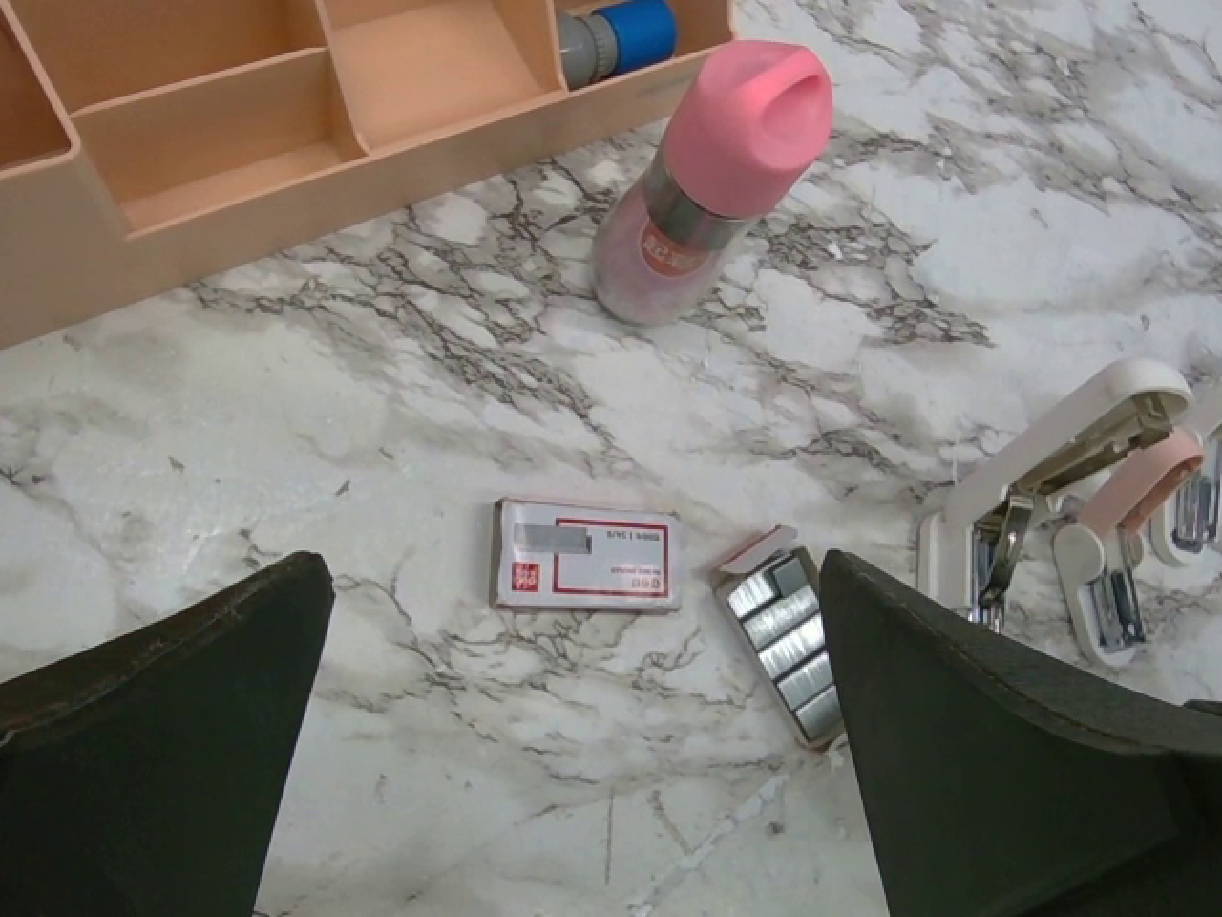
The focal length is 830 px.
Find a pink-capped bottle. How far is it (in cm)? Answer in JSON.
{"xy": [749, 128], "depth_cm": 22.2}
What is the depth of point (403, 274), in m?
0.319
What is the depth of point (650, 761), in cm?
30.7
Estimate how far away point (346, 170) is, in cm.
28.0
